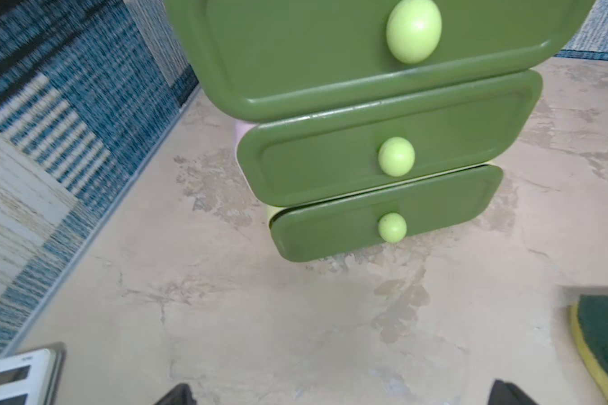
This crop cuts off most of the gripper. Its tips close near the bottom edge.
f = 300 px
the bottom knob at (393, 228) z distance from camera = 25 cm
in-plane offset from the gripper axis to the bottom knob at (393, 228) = right by 4 cm, then down by 3 cm
